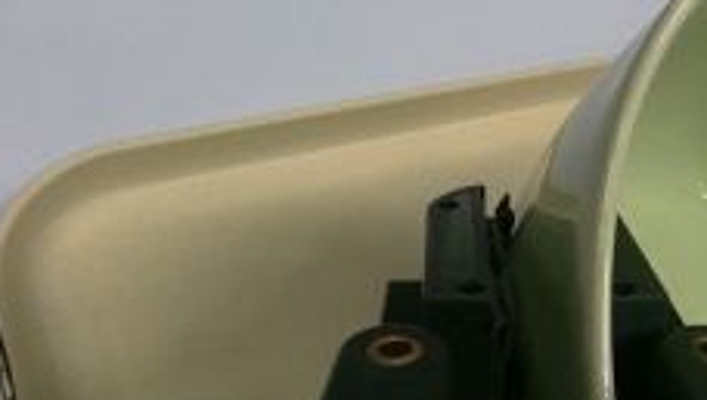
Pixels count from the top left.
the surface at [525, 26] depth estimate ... 26.0 centimetres.
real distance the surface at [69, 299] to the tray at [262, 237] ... 4.7 centimetres.
